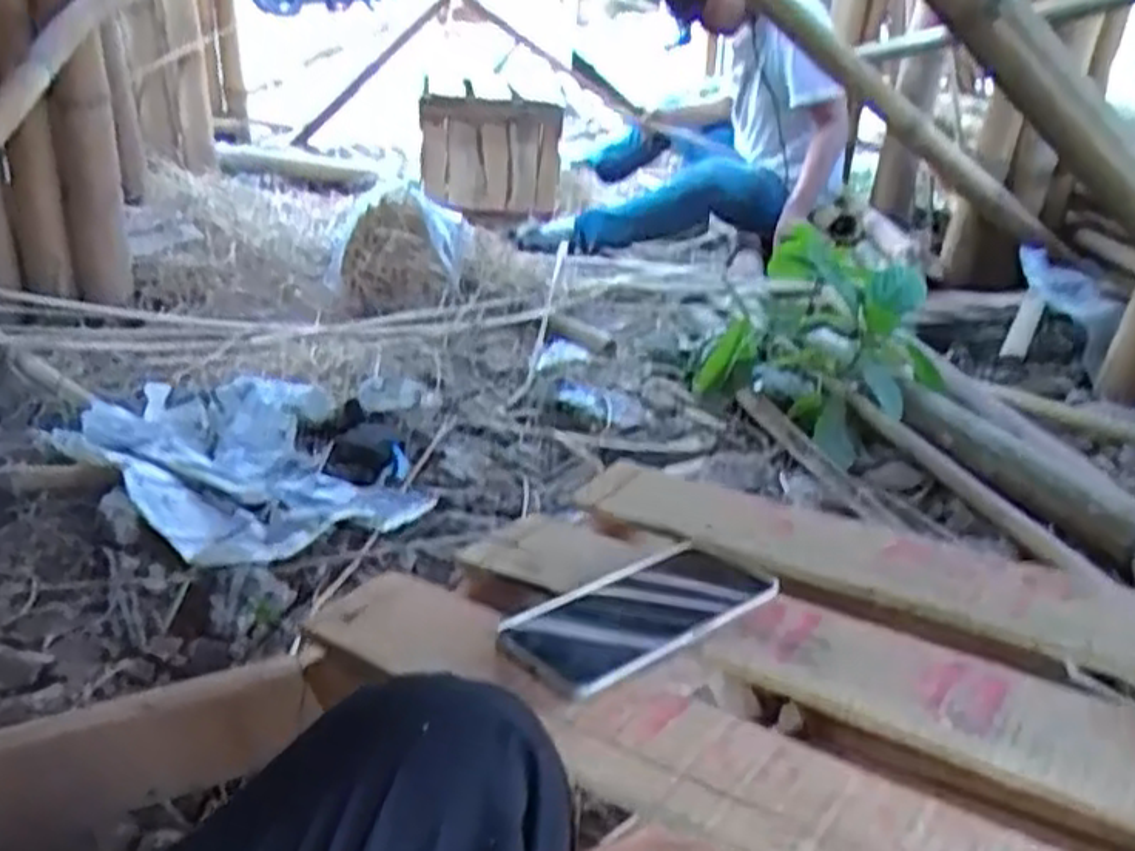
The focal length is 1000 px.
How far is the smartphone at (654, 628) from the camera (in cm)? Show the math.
Opposite edges: (523, 667), (748, 567)
Physical size across the line of sight ≈ 14.5 cm
Size in the image = √((748 − 523)² + (667 − 567)²) = 246 px
Distance = focal length × physical size / size in the image = 1000 × 14.5 / 246 = 58.9 cm
